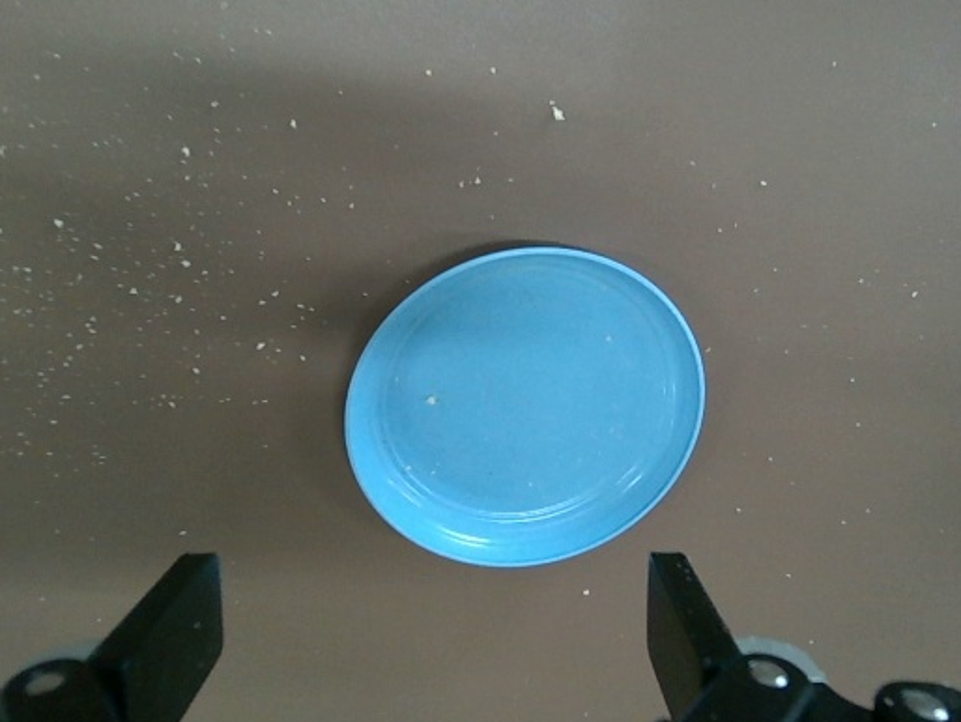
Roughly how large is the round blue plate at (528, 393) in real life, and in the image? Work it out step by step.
Physical size ≈ 19.6 cm
Opposite edges: (364, 487), (686, 326)
Apparent size = √((686 − 364)² + (487 − 326)²) = 360 px
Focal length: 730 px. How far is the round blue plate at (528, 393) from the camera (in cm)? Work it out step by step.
Depth = focal length × physical size ÷ apparent size = 730 × 19.6 ÷ 360 = 39.7 cm
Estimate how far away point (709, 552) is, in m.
0.48
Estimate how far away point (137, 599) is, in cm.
42.4
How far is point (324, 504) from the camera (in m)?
0.42
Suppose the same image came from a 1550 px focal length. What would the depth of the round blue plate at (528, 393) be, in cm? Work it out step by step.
Depth = focal length × physical size ÷ apparent size = 1550 × 19.6 ÷ 360 = 84.4 cm
